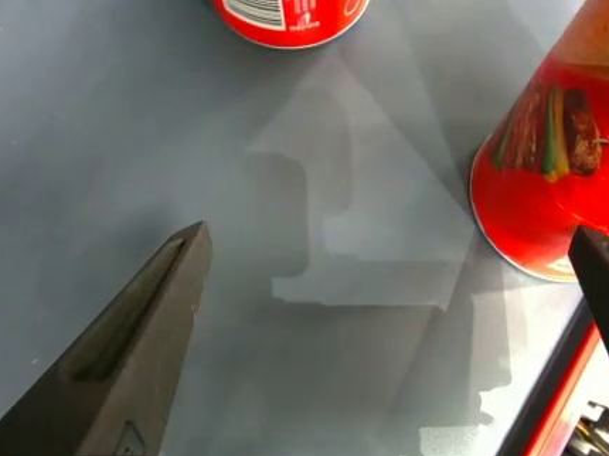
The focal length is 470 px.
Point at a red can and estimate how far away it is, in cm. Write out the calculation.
Position in the image: (289, 24)
Edge pixels: (228, 24), (351, 24)
Size in the image = 351 - 228 = 123 px
Physical size ≈ 4.8 cm
Depth = focal length × physical size / size in the image = 470 × 4.8 / 123 = 18.3 cm
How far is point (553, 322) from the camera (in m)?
0.17
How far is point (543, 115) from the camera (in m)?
0.12
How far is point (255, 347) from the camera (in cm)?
16.5
